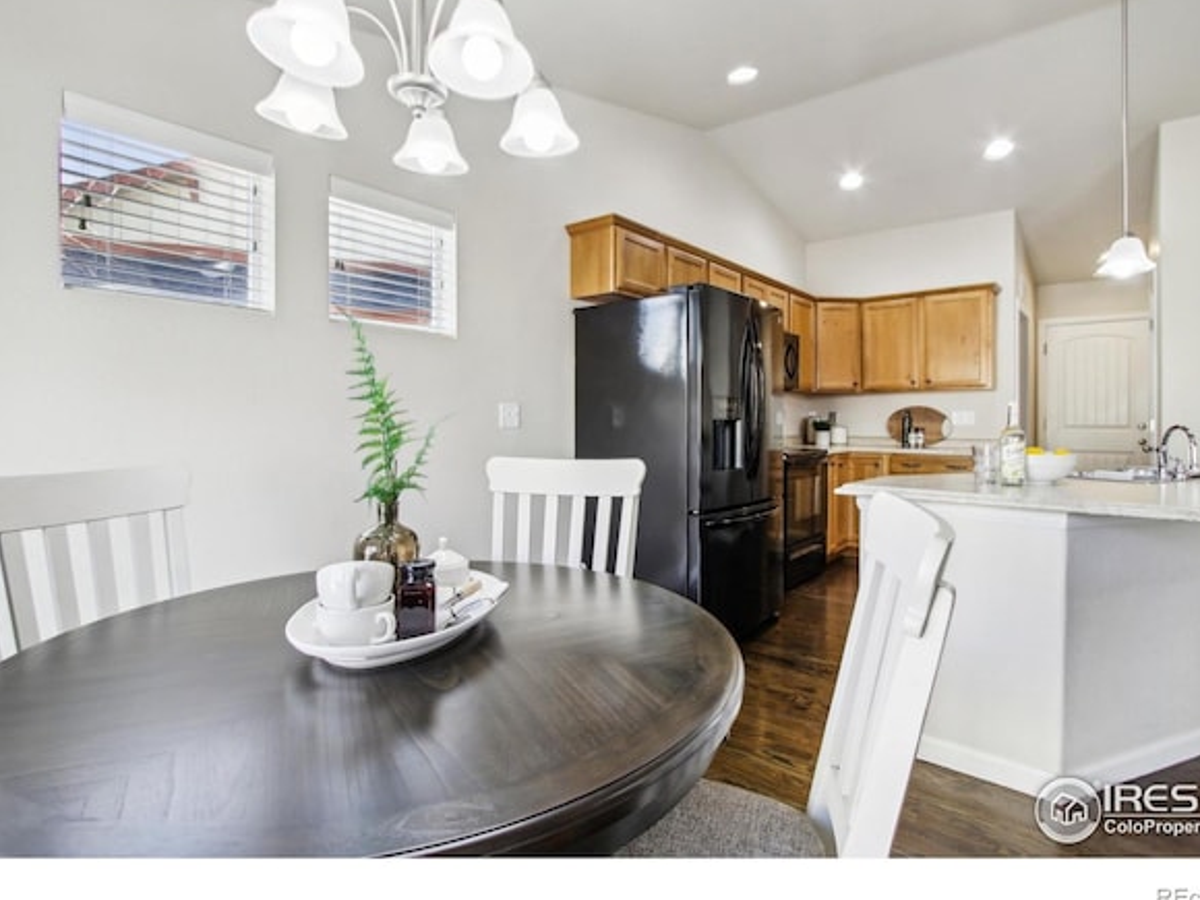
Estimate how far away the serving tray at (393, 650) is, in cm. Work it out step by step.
Edge pixels: (283, 629), (507, 589)
Physical span ≈ 34.5 cm
Span in the image = √((507 - 283)² + (629 - 589)²) = 228 px
Focal length ≈ 590 px
Distance = focal length · physical span / span in the image = 590 · 34.5 / 228 = 89.3 cm
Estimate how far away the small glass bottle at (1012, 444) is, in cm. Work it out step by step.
Edge pixels: (1013, 402), (1012, 486)
Physical span ≈ 31.2 cm
Span in the image = √((1013 - 1012)² + (486 - 402)²) = 84 px
Distance = focal length · physical span / span in the image = 590 · 31.2 / 84 = 219.1 cm
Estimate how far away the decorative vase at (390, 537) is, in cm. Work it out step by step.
Edge pixels: (396, 498), (396, 568)
Physical span ≈ 13.0 cm
Span in the image = 568 - 498 = 70 px
Distance = focal length · physical span / span in the image = 590 · 13.0 / 70 = 109.6 cm
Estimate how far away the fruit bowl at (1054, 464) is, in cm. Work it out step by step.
Edge pixels: (1026, 466), (1075, 466)
Physical span ≈ 17.9 cm
Span in the image = 1075 - 1026 = 49 px
Distance = focal length · physical span / span in the image = 590 · 17.9 / 49 = 215.5 cm
